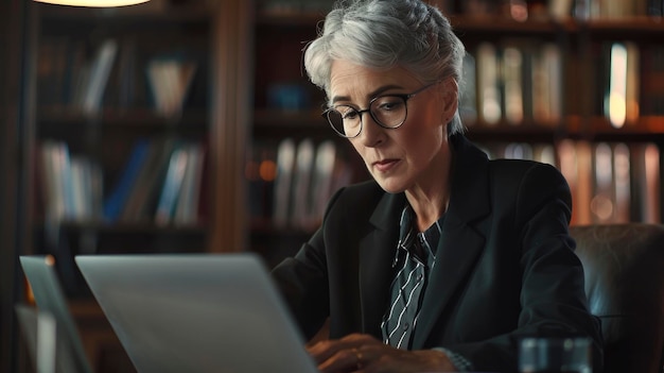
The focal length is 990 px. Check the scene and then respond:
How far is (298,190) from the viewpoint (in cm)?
370

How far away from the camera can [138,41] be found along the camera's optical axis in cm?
376

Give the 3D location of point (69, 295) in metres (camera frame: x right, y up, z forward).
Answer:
(-0.97, -0.40, 3.62)

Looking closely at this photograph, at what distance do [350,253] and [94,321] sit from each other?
201cm

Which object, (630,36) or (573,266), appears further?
(630,36)

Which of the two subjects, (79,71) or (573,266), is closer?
(573,266)

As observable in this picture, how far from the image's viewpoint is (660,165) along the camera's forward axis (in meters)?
3.67

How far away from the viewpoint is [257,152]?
3.70m

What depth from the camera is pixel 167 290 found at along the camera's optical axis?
102 cm

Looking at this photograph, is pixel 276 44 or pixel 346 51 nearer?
pixel 346 51

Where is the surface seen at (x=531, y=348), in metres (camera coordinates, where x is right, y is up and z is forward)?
(0.18, -0.14, 0.86)

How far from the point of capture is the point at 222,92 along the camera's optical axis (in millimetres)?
3670

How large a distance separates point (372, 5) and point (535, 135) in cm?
225

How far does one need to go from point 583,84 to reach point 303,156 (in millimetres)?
1091

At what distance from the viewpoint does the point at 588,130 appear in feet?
12.1

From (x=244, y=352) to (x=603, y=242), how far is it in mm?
892

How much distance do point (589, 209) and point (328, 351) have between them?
2666 millimetres

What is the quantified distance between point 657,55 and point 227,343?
3103 mm

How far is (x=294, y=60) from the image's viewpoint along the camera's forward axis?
3840 millimetres

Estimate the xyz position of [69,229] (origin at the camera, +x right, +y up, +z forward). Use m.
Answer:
(-0.98, -0.16, 3.70)

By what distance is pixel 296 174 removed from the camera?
3691mm

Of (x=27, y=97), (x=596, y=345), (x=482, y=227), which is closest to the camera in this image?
(x=596, y=345)

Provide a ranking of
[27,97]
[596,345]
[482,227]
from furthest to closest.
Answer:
[27,97] > [482,227] > [596,345]
